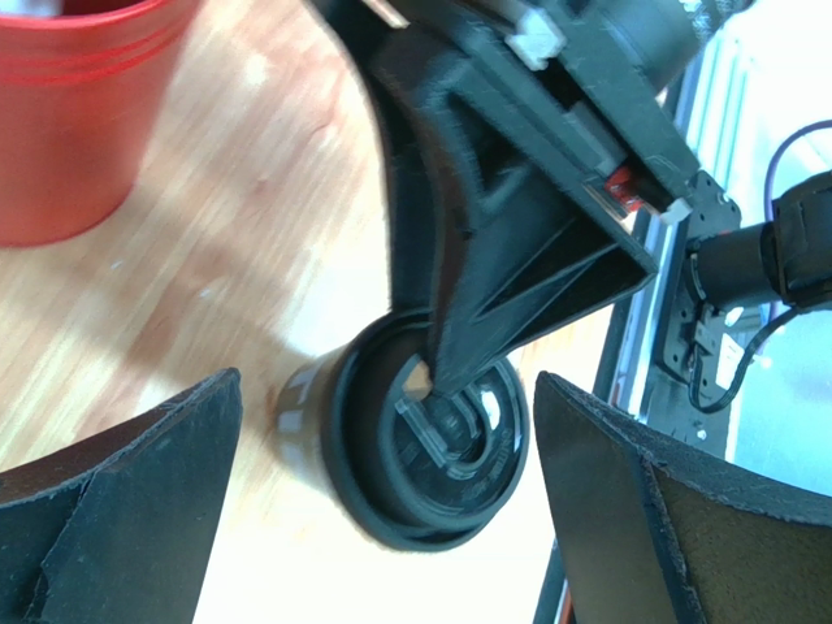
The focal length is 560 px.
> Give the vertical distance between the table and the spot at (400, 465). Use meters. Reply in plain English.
It's 0.110 m up.
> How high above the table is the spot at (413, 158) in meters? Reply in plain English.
Its height is 0.134 m.
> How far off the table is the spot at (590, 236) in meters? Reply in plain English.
It's 0.171 m up.
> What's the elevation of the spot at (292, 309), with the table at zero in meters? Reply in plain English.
Its height is 0.000 m.
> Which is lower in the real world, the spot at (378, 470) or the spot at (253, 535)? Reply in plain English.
The spot at (253, 535) is lower.
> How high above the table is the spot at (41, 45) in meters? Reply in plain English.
It's 0.145 m up.
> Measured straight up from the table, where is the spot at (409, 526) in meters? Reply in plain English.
Its height is 0.103 m.
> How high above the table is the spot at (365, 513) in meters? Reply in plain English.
It's 0.101 m up.
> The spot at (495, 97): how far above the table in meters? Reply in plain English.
Its height is 0.194 m.
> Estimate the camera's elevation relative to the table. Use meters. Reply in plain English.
The camera is at 0.268 m.
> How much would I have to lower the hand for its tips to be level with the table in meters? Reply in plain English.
The drop is 0.138 m.
